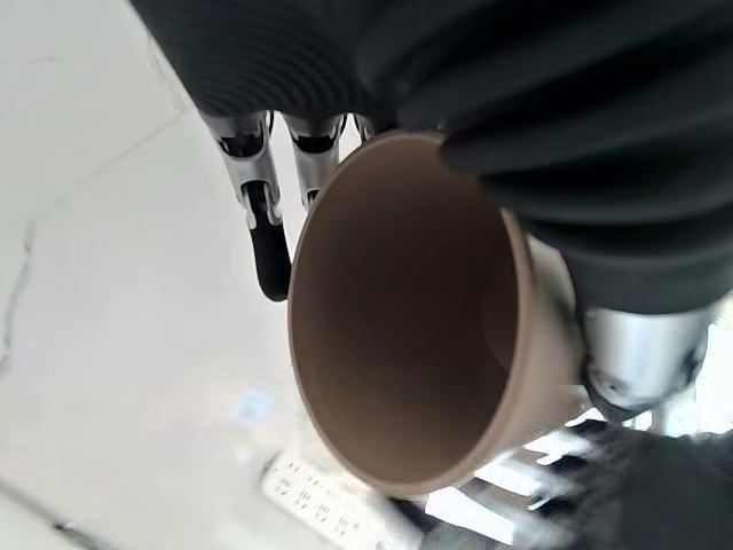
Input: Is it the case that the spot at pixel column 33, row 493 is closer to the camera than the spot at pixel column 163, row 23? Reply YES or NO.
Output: NO
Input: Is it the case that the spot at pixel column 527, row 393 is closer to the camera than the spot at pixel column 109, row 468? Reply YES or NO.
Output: YES
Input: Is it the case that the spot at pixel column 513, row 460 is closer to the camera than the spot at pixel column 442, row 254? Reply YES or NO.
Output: NO
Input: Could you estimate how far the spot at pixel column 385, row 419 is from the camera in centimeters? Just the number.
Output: 11.1
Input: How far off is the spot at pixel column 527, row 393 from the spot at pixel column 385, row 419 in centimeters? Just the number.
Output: 5.2
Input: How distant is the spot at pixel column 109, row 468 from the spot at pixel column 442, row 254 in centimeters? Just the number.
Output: 59.2
